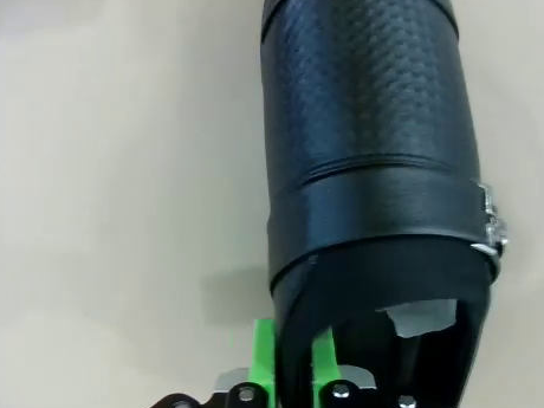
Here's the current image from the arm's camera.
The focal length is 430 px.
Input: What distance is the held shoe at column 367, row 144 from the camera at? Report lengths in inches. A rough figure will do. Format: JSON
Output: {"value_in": 5}
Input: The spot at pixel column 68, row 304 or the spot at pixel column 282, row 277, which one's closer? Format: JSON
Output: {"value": "spot at pixel column 282, row 277"}
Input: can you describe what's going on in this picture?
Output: a black item that looks like a shoe, with a woven texture and a shiny metal buckle on its right side, lies over a plain pale surface. green gripper fingers are at its near edge, at the bottom of the view. nothing else is around it.
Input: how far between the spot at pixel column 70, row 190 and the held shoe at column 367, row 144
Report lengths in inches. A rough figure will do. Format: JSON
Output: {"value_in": 7}
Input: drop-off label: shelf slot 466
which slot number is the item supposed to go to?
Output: slot 466
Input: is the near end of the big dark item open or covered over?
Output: open
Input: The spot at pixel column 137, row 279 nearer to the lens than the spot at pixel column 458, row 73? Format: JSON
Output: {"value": false}
